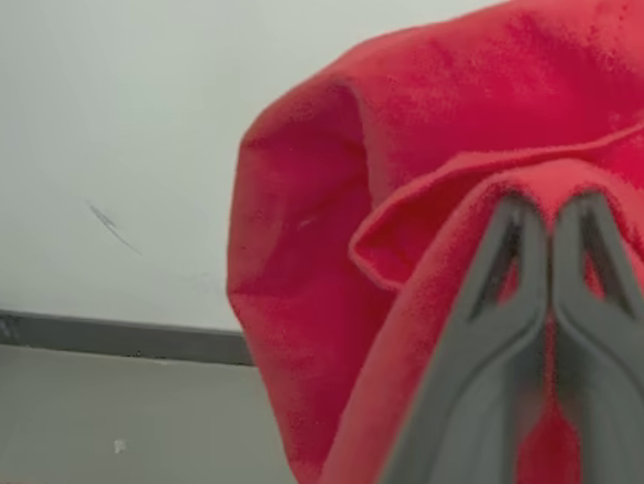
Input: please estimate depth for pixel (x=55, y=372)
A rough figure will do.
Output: About 35 inches
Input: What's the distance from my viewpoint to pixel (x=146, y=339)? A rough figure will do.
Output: About 34 inches
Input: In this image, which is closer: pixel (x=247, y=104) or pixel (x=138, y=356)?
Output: Pixel (x=247, y=104)
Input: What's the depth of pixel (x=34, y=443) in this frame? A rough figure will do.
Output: About 32 inches
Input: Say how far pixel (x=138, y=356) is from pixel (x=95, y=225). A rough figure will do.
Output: About 7 inches
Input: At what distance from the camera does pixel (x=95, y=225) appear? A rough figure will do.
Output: About 31 inches
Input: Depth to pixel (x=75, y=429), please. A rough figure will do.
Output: About 32 inches
